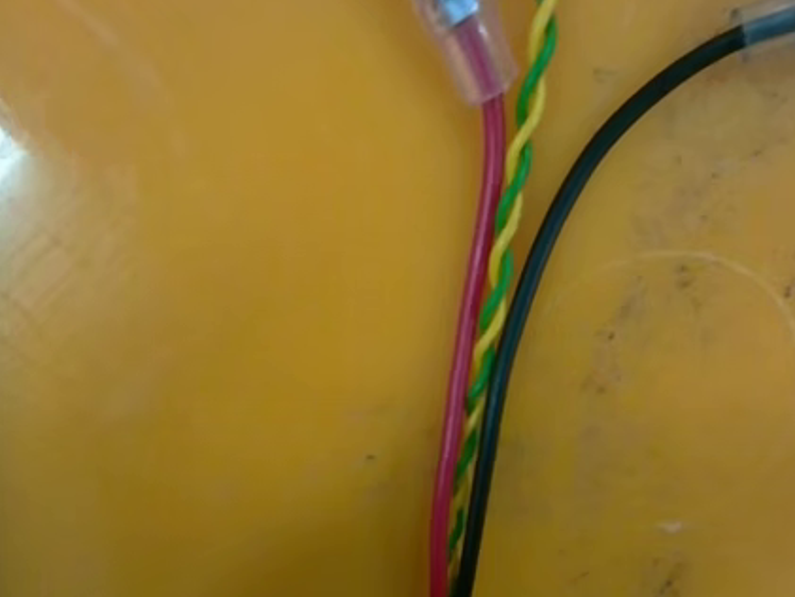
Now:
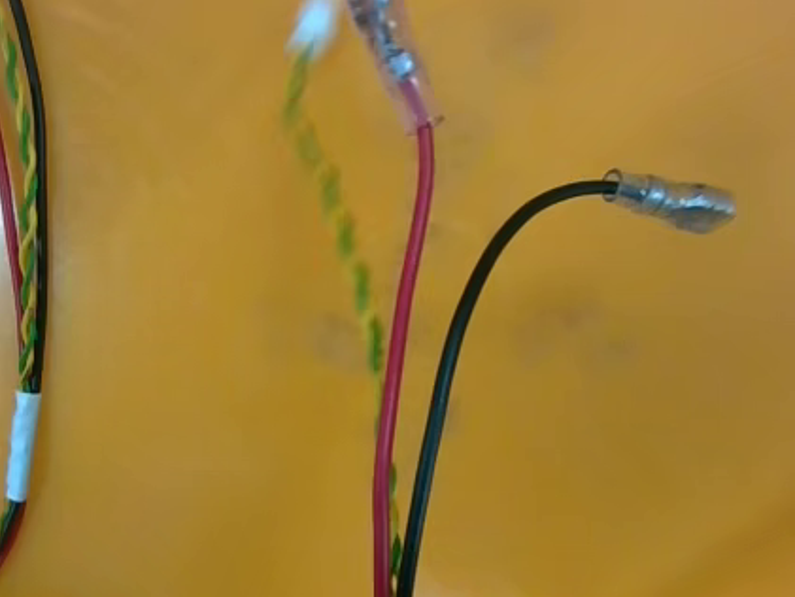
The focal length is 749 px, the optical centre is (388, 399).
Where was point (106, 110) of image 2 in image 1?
[54, 39]
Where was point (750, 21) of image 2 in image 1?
out of view
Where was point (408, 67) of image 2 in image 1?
moved
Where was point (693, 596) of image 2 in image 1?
out of view
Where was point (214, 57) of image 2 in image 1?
out of view
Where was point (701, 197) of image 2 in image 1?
out of view
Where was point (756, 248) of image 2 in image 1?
out of view
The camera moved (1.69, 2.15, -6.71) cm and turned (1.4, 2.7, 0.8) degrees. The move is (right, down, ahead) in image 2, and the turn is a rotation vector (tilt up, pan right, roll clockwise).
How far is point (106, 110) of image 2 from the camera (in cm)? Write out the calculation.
In image 1: (54, 39)
Lens distortion: small
Without the rotation = (54, 39) rotated by (-1.4, -2.7, -0.8) degrees = (10, 58)
Shift in x = 10 − 106 = -96 px
Pixels from centre = 10 − 388 = -378 px
Depth = (focal length × move right − pixels from centre × move ahead) / shift = (749 × 1.69 − (-378) × (-6.71)) / (-96) = (1265.81 − 2536.38) / (-96) = -1270.57 / (-96) = 13.2 cm
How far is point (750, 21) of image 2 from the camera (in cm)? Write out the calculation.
In image 1: out of view, so can't triangulate
Estimated depth ≈ 13.3 cm
